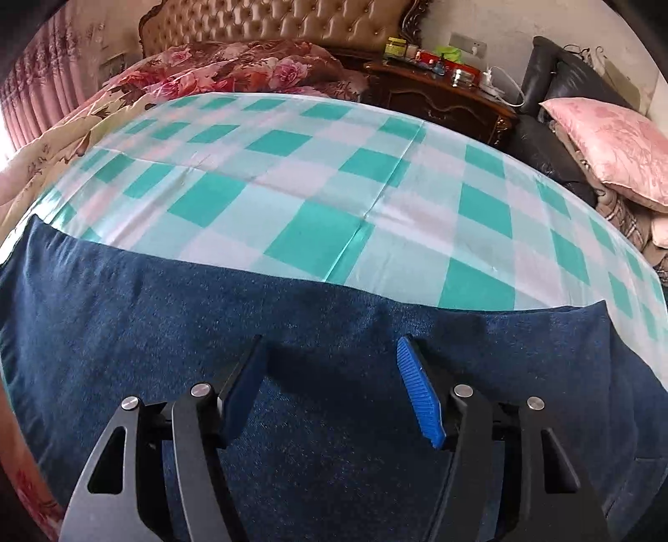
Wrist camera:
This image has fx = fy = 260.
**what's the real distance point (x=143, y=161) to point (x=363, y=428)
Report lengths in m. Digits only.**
0.373

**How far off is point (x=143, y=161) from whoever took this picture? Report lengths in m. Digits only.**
0.242

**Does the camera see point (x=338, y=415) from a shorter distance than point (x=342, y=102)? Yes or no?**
yes

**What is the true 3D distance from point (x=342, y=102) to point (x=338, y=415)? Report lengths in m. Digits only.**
0.406

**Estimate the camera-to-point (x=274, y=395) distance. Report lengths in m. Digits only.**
0.105

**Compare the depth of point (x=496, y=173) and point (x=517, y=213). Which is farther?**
point (x=496, y=173)

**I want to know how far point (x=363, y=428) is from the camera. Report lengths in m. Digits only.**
0.098

